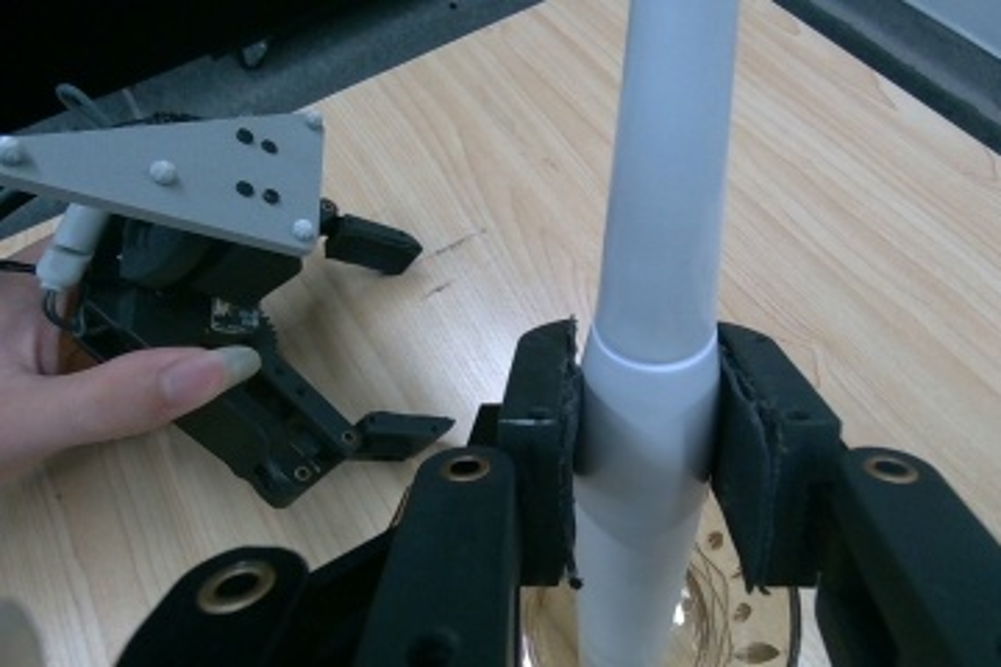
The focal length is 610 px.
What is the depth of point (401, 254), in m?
0.293
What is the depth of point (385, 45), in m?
1.315
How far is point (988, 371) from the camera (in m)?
0.275
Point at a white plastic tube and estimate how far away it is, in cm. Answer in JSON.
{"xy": [652, 368], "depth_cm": 8.3}
